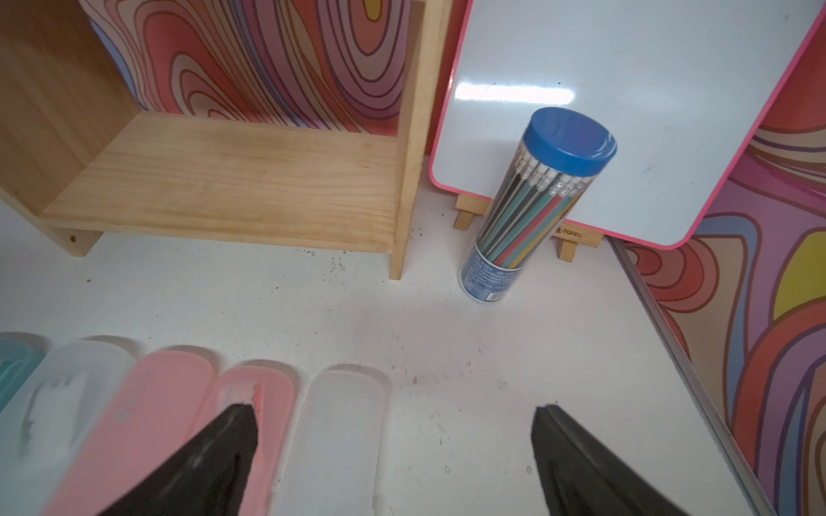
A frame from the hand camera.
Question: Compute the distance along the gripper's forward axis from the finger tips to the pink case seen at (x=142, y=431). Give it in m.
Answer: 0.097 meters

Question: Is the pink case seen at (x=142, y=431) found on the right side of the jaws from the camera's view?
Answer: No

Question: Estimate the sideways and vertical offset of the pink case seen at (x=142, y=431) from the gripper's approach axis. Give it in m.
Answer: Left: 0.224 meters and down: 0.150 meters

